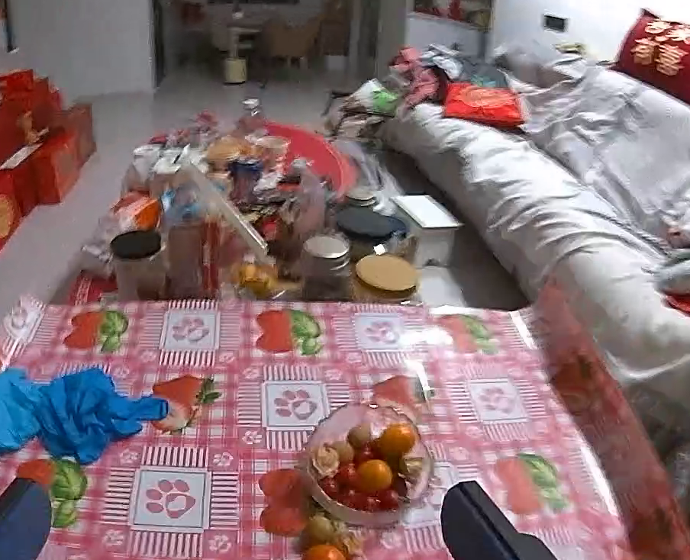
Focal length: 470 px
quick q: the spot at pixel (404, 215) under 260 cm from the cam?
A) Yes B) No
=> A) Yes
